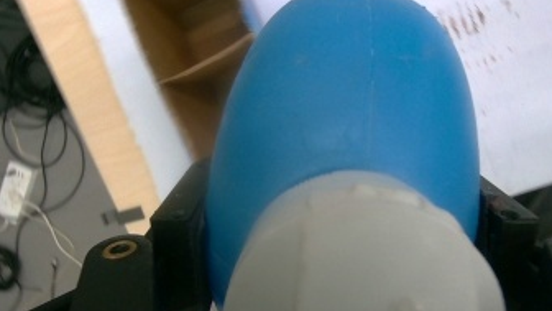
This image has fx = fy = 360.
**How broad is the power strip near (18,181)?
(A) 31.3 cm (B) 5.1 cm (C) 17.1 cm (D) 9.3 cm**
(D)

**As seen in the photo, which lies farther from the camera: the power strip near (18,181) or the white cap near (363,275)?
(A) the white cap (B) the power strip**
(B)

